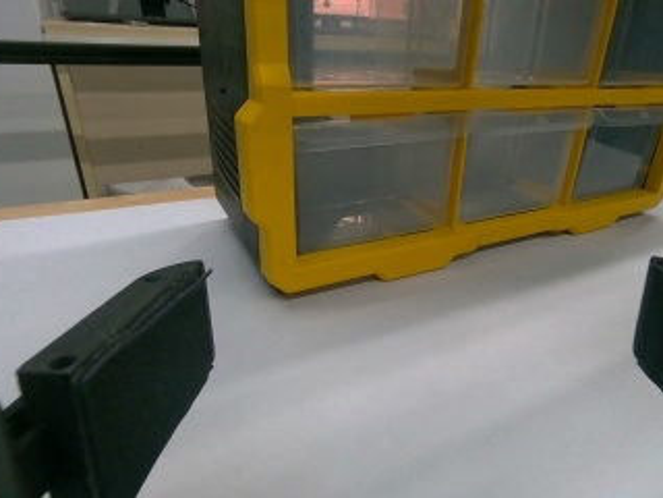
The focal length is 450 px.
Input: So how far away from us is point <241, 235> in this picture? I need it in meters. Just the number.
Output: 0.337
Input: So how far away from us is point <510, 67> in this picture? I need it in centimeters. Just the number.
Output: 28.6
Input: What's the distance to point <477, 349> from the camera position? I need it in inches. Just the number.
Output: 9.2
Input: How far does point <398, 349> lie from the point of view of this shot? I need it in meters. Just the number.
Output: 0.235
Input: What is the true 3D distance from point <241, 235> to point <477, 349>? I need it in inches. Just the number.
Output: 7.4
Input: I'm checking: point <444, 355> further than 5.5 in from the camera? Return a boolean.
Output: true
